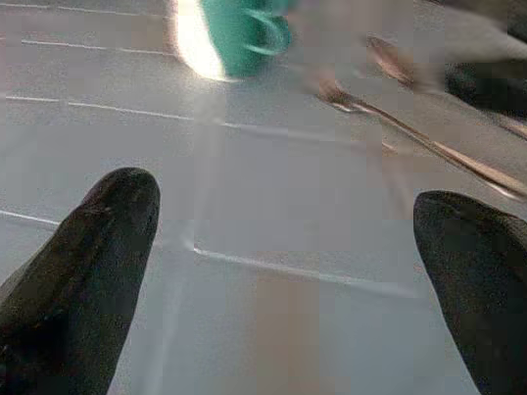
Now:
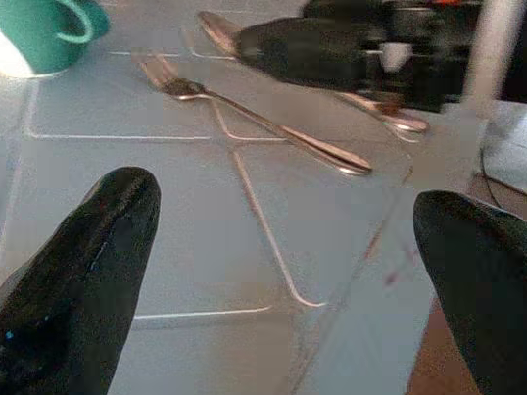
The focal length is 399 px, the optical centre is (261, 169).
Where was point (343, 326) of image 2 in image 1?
hidden
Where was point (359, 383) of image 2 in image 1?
hidden
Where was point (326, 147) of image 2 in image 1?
[483, 168]
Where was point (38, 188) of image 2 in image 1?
[223, 162]
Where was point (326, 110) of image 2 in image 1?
[487, 135]
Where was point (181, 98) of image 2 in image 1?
[344, 109]
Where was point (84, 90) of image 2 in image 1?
[261, 93]
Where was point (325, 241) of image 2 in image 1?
hidden
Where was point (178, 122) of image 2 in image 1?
[339, 127]
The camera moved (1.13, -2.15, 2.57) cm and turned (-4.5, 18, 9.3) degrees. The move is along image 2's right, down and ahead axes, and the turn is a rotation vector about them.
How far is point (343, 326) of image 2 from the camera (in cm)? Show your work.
In image 1: hidden, so can't triangulate
Depth by eye ≈ 14.6 cm
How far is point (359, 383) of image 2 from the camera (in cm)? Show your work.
In image 1: hidden, so can't triangulate
Depth by eye ≈ 13.1 cm
